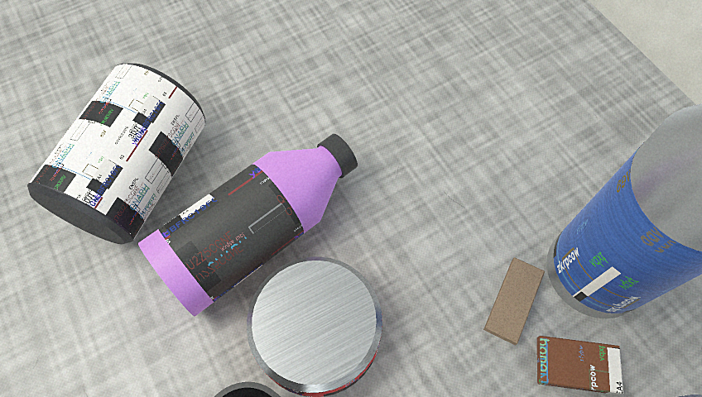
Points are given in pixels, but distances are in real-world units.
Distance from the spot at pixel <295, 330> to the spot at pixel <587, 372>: 7 in
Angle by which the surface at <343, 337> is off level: 0 deg
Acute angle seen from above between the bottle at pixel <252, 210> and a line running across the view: 40 deg
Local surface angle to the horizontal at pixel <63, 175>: 1 deg
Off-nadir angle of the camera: 25 deg
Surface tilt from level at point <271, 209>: 31 deg
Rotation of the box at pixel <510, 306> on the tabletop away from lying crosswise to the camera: 63 deg
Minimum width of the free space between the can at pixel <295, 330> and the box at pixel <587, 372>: 4 in
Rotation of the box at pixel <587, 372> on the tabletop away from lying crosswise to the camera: 7 deg
